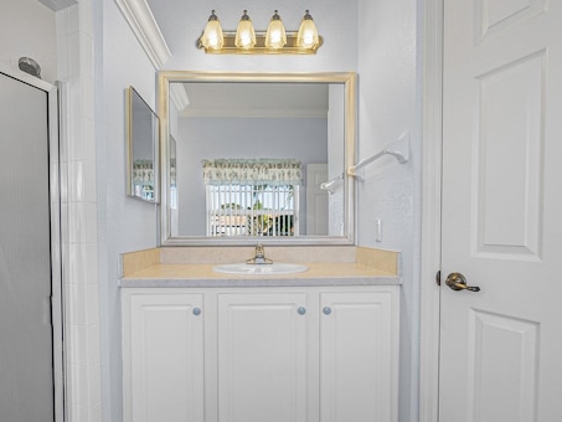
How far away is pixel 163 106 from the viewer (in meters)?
2.18

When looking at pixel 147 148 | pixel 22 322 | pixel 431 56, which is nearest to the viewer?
pixel 22 322

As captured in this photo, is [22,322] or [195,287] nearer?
[22,322]

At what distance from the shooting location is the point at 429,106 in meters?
1.47

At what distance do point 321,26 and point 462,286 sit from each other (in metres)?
1.65

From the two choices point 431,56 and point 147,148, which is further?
point 147,148

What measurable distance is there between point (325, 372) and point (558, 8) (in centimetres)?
142

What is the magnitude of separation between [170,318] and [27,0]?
1.72 m

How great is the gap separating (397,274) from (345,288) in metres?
0.23

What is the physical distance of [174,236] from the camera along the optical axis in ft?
7.09

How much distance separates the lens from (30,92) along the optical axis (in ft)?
4.24

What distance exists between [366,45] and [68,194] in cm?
167

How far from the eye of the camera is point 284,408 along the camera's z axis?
158cm

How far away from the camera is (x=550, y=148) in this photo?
1.12 meters

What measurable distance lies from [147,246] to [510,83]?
1.67 meters

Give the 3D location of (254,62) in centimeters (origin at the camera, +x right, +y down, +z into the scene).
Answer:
(-16, -83, 225)

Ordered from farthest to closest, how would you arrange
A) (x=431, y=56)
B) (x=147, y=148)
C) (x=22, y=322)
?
(x=147, y=148), (x=431, y=56), (x=22, y=322)

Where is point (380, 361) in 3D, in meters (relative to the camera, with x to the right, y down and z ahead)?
(0.42, 0.65, 1.62)

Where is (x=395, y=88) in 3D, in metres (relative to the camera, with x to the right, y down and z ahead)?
(0.48, -0.52, 1.74)

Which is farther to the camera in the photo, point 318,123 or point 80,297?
point 318,123

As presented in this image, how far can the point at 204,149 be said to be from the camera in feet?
7.33

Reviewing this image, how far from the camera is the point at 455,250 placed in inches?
54.4

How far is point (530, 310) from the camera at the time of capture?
115cm
